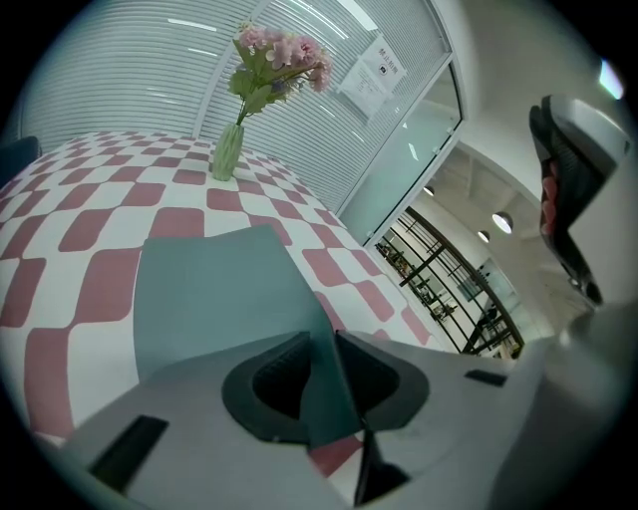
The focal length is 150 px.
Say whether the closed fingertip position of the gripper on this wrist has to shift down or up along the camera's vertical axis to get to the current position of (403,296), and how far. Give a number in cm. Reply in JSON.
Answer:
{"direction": "down", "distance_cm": 4.1}

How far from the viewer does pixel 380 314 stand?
0.23 m

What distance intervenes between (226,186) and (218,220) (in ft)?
0.45

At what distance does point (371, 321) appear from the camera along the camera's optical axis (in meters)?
0.21

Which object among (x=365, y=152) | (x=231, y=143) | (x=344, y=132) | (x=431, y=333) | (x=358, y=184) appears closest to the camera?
(x=231, y=143)

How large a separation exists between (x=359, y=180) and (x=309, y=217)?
97.4 centimetres

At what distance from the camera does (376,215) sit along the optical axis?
184.4 cm

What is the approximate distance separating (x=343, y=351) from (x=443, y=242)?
2.04 metres

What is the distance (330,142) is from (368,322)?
97.6cm

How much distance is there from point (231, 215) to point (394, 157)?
162.3 cm

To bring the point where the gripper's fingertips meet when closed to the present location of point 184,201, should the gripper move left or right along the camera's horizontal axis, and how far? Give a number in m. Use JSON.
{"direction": "left", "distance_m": 0.230}

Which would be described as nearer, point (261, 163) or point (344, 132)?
point (261, 163)

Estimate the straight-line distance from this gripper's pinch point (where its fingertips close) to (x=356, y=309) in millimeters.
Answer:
119

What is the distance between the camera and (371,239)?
2052 millimetres

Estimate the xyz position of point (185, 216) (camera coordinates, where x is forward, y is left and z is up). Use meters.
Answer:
(0.171, 0.195, 0.058)

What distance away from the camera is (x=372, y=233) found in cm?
200.8

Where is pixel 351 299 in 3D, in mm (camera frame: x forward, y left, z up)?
(228, -49, -68)

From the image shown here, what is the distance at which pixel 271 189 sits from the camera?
15.11 inches

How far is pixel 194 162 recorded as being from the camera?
28.8cm

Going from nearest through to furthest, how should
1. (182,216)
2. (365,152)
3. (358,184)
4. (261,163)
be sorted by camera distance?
(182,216) → (261,163) → (365,152) → (358,184)

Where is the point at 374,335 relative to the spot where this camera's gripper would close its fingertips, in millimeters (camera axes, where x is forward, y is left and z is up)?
(85, -70, -60)

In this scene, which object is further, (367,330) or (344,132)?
(344,132)

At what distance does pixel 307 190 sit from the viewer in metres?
0.54

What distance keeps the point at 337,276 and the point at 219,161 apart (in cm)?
34.1

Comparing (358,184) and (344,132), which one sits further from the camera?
(358,184)

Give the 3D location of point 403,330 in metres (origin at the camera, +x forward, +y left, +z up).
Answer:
(0.234, -0.149, -0.133)

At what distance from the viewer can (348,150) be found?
870mm
